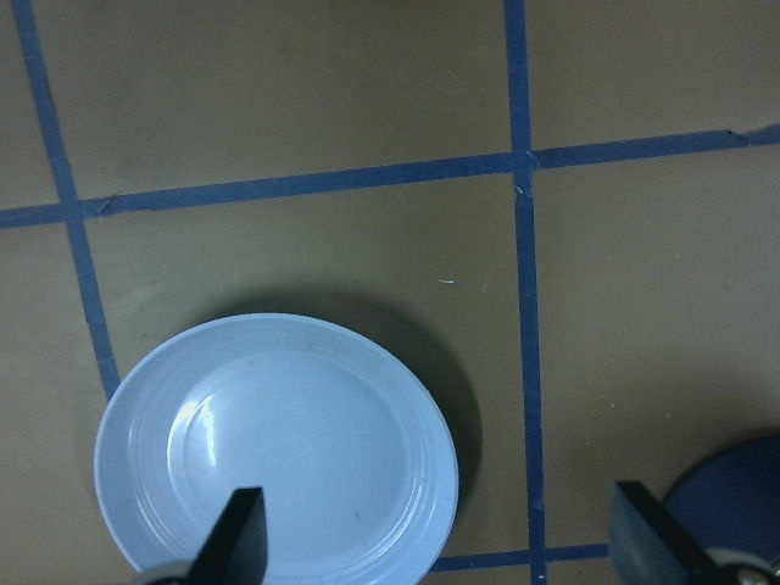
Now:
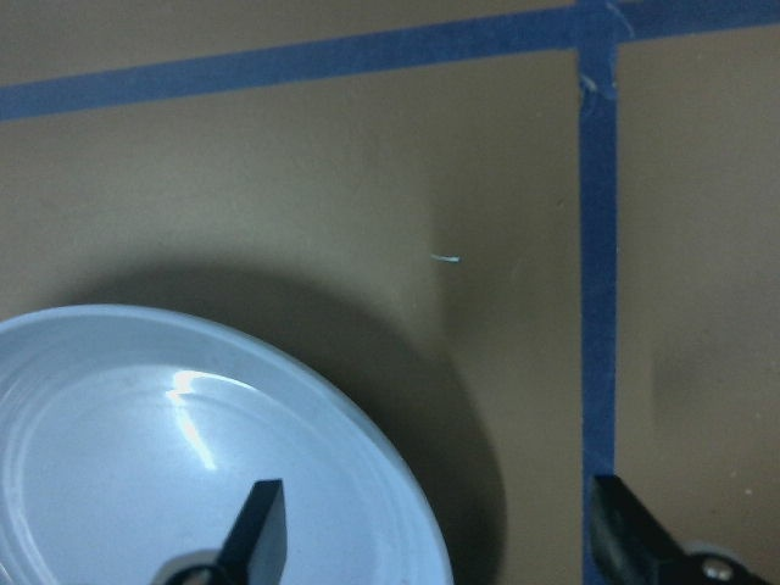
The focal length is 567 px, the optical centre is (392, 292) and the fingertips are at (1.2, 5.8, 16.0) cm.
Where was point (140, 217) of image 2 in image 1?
[269, 263]
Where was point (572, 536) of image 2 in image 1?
[519, 440]
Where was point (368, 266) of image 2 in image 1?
[403, 286]
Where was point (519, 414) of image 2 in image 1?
[488, 368]
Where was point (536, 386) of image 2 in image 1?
[497, 351]
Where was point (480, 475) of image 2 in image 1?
[467, 406]
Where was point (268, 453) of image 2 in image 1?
[341, 397]
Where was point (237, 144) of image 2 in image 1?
[330, 221]
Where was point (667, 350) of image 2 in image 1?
[565, 328]
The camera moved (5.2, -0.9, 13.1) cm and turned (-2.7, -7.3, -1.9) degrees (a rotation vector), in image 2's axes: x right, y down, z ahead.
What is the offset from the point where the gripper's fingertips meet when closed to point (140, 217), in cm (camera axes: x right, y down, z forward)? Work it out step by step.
In image 1: (269, 263)
Lens distortion: small
Corrected for the turn = (269, 263) rotated by (2.7, 7.3, 1.9) degrees = (344, 234)
Disparity in x = 344 - 140 = 204 px
Pixels from centre = 344 - 392 = -48 px
Depth = (focal length * move right - pixels from centre * move ahead) / disparity = (567 * 5.2 - (-48) * 13.1) / 204 = (2948.4 - (-628.8)) / 204 = 3577.2 / 204 = 17.5 cm
Right of the camera = (x - centre x) * depth / focal length = (140 - 392) * 17.5 / 567 = -7.8 cm
Down from the camera = (y - centre y) * depth / focal length = (217 - 292) * 17.5 / 567 = -2.3 cm
From the fingertips = (right, down, depth) - fingertips = (-7.8, -2.3, 17.5) - (1.2, 5.8, 16.0) = (-9.0, -8.1, 1.5) cm
Between the fingers? no
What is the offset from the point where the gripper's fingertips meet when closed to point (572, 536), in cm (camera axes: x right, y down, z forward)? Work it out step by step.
In image 1: (519, 440)
Lens distortion: small
Corrected for the turn = (519, 440) rotated by (2.7, 7.3, 1.9) degrees = (591, 422)
Disparity in y = 422 - 536 = -114 px
Pixels from centre = 422 - 292 = 130 px
Depth = (focal length * move down - pixels from centre * move ahead) / disparity = (567 * (-0.9) - 130 * 13.1) / (-114) = (-510.3 - 1703) / (-114) = -2213.3 / (-114) = 19.4 cm
Right of the camera = (x - centre x) * depth / focal length = (572 - 392) * 19.4 / 567 = 6.2 cm
Down from the camera = (y - centre y) * depth / focal length = (536 - 292) * 19.4 / 567 = 8.3 cm
From the fingertips = (right, down, depth) - fingertips = (6.2, 8.3, 19.4) - (1.2, 5.8, 16.0) = (5.0, 2.5, 3.4) cm
Between the fingers? no
